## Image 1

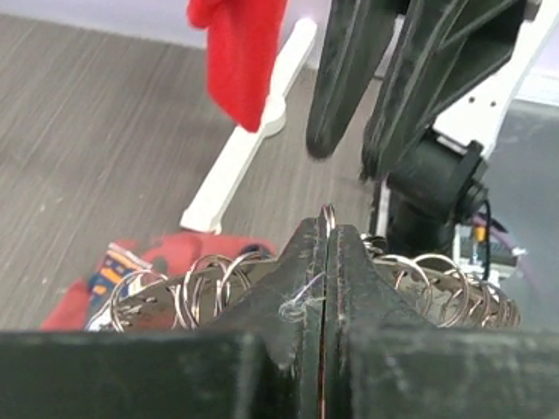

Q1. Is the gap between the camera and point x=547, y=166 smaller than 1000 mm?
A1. yes

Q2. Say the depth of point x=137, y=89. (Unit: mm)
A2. 734

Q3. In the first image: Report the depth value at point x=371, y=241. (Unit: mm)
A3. 603

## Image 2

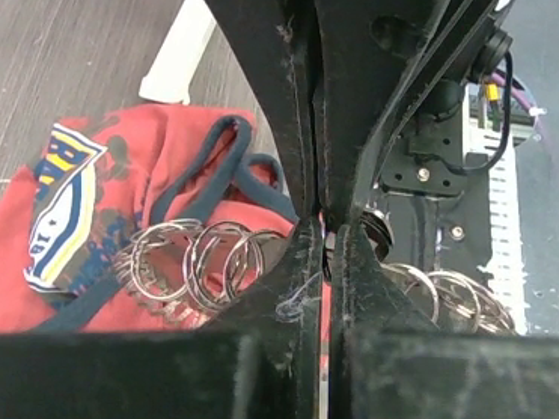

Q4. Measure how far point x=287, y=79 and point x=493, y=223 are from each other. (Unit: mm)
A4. 400

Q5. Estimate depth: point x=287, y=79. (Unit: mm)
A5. 105

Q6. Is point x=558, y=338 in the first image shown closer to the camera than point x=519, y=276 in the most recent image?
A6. yes

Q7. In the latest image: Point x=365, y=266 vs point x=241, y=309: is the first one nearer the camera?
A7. no

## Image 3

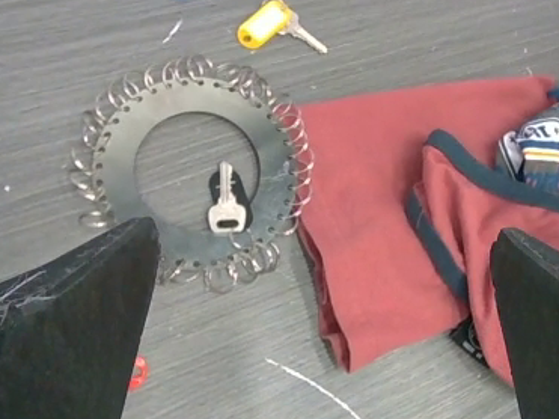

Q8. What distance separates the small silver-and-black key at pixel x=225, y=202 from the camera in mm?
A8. 413

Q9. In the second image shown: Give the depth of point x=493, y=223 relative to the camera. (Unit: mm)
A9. 465

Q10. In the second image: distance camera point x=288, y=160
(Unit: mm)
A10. 130

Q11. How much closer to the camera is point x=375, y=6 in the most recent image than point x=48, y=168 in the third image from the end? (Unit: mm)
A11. 168

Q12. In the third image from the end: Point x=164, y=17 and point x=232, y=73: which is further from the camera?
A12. point x=164, y=17

